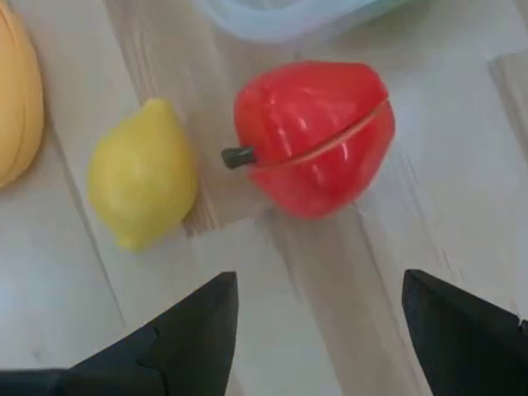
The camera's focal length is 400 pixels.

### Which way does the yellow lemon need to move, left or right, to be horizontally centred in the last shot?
right

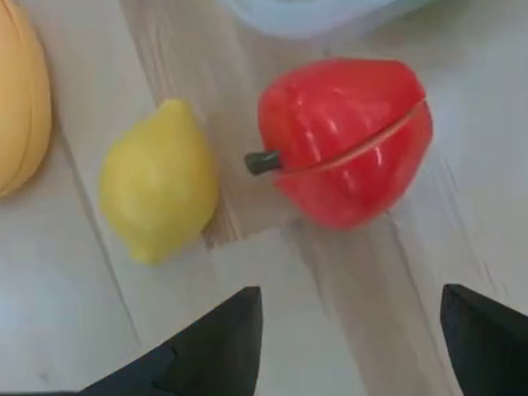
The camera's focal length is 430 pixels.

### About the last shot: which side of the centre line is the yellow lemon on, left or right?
left

